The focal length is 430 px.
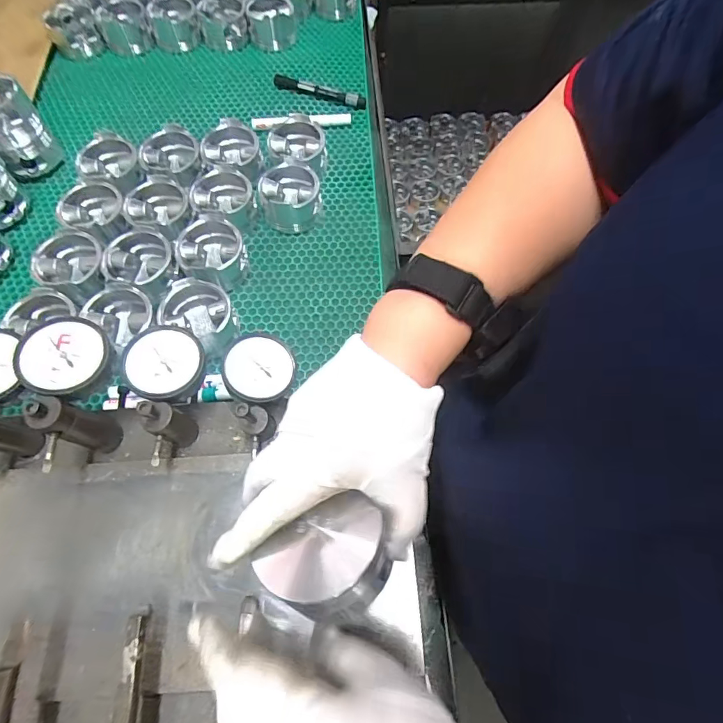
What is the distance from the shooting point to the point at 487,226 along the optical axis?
26.9 cm

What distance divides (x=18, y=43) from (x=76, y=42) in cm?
10.7

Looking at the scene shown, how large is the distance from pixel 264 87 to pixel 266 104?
1.78 inches

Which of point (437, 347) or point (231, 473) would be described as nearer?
point (437, 347)

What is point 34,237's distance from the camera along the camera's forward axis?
58.9 centimetres

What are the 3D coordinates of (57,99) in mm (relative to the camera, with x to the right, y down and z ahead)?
(-482, -415, 690)

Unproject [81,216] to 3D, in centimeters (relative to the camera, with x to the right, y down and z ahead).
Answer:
(-35.6, -18.5, 55.3)

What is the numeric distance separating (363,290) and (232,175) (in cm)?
23.4

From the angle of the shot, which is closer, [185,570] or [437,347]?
[437,347]

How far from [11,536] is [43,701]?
0.109 meters

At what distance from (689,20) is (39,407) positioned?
0.396m

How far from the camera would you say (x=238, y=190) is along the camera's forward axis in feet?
1.960

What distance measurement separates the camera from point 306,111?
0.708 meters

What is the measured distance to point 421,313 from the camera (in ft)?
0.823

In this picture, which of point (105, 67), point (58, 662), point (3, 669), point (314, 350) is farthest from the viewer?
point (105, 67)

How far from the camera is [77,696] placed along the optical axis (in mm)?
279

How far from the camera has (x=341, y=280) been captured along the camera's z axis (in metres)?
0.553

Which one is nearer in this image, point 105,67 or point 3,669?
point 3,669

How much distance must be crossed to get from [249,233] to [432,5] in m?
1.159

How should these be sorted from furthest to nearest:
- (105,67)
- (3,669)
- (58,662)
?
(105,67), (58,662), (3,669)

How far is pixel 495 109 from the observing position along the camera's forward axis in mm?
1535

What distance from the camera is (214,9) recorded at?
2.482ft

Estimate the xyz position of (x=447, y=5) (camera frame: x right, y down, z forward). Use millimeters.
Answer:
(250, -1034, 1265)
